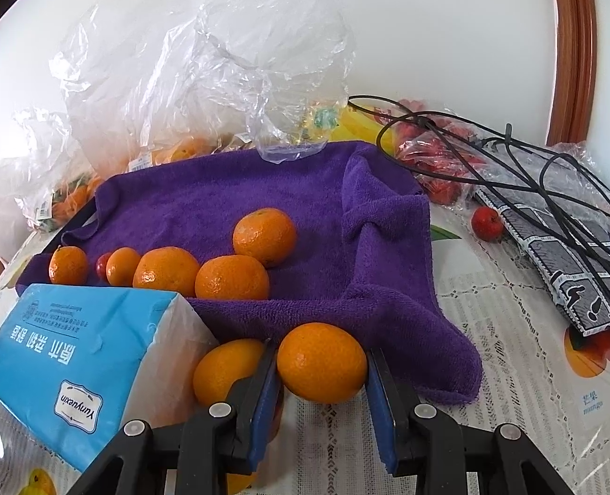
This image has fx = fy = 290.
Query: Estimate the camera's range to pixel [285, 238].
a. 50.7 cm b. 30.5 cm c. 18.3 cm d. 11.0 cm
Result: c. 18.3 cm
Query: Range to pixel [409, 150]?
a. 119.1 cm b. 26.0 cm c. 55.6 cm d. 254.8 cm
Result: b. 26.0 cm
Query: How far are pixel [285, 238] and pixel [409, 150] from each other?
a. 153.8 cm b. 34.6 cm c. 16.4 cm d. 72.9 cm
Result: c. 16.4 cm
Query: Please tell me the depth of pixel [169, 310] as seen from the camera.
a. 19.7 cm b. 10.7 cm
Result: b. 10.7 cm
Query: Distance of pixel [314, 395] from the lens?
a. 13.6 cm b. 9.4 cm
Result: b. 9.4 cm
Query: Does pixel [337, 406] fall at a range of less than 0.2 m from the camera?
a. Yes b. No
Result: a. Yes
